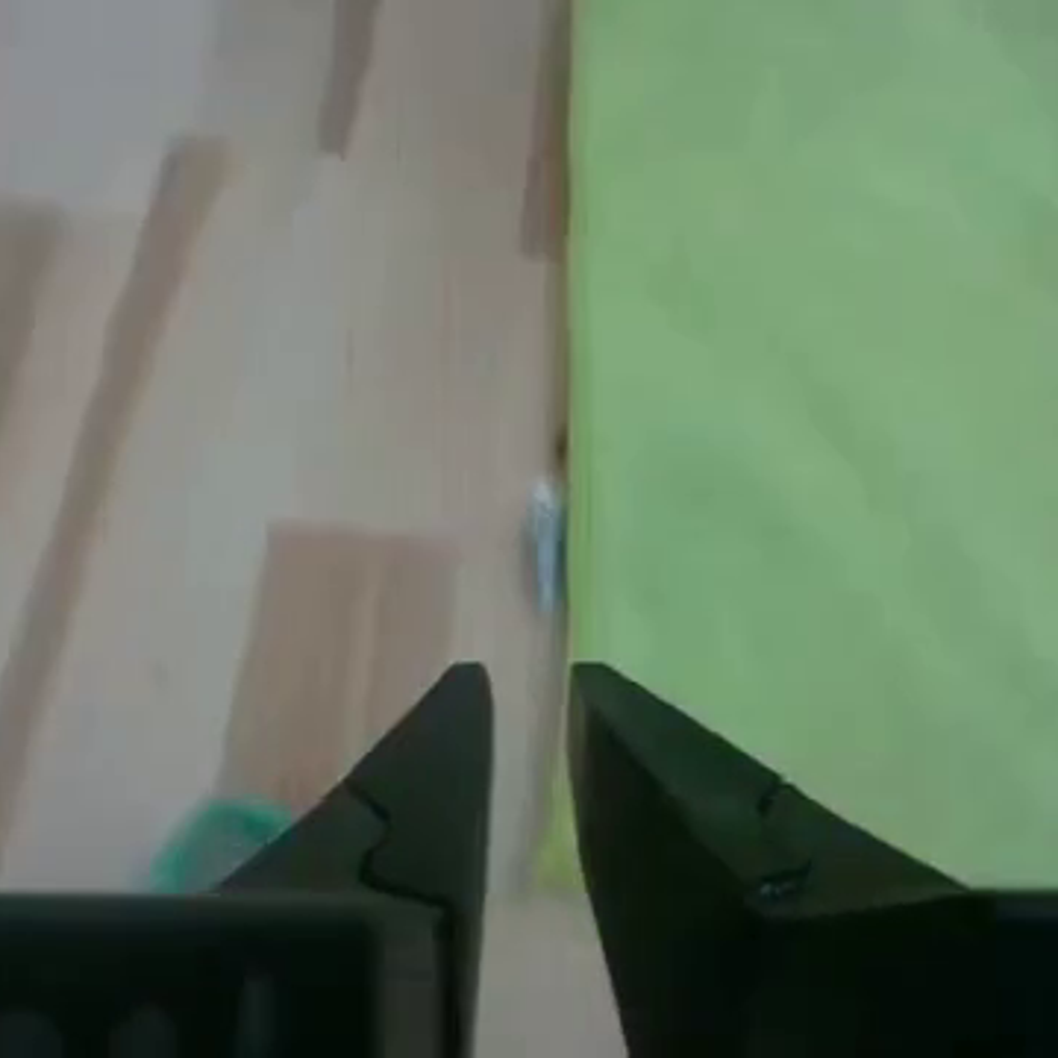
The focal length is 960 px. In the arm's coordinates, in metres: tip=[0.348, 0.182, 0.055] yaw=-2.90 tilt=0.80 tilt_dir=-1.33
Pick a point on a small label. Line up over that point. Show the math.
Small label: pixel (542, 545)
Where the gripper would land: (495, 800)
Offset right in the picture ~ 0.010 m
Offset up in the picture ~ 0.049 m
Picture right, in the arm's axes = (cos(yaw), sin(yaw)) = (cos(-2.90), sin(-2.90)) = (-0.971, -0.239)
Picture up, in the arm's axes = (-sin(yaw), cos(yaw)) = (0.239, -0.971)
Move = offset right * picture right + offset up * picture up = 0.010 * (-0.971, -0.239) + 0.049 * (0.239, -0.971) = (0.002, -0.050) m
New position = tip + move = (0.348, 0.182) + (0.002, -0.050) = (0.350, 0.132) m
Length of the move = sqrt(0.002**2 + (-0.050)**2) = 0.050 m
Already lined up (within 0.02 m)? 0.050 >= 0.02, so no
